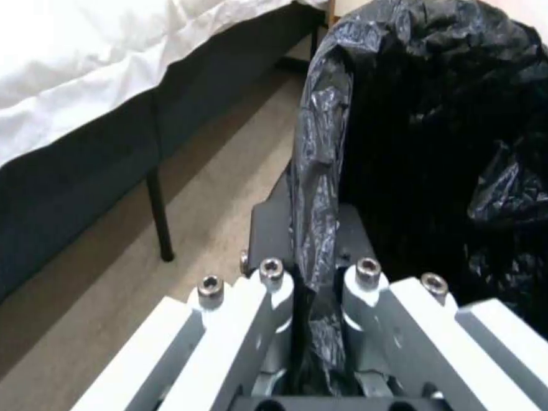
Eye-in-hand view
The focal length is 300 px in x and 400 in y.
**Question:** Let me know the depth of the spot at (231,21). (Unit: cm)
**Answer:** I'd say 59.9 cm.

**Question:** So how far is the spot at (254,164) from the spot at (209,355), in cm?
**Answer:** Straight line: 86.2 cm.

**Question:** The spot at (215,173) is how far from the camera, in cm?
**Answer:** Maybe 88.6 cm.

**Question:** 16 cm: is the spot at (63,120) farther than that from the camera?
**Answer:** Yes

